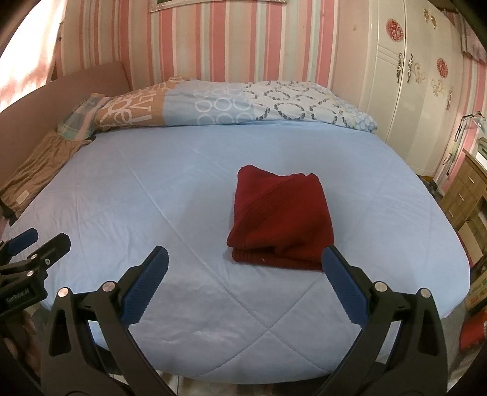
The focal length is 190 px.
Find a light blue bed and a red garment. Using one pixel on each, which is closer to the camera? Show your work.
Light blue bed: pixel (170, 213), depth ≈ 44.7 cm
Red garment: pixel (281, 222), depth ≈ 34.5 cm
Depths: 34.5 < 44.7
Answer: red garment
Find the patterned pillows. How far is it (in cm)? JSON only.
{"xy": [243, 103], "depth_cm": 88.7}
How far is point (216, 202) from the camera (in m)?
0.480
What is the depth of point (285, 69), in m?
1.498
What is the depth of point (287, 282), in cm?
31.8
